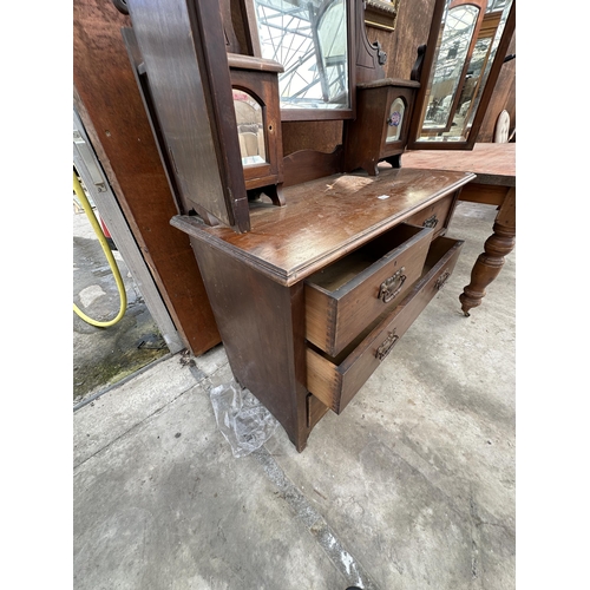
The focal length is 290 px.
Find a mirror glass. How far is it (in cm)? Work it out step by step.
Location: (249, 128)
Endpoints: (242, 90), (256, 163)
Size in pixels = √((256 - 242)² + (163 - 90)²) = 74 px
True size ≈ 22.1 cm
Distance = focal length · true size / size in pixels = 290 · 22.1 / 74 = 86.6 cm
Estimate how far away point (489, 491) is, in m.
1.112
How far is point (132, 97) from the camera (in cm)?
98.9
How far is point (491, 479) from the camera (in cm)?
114.4
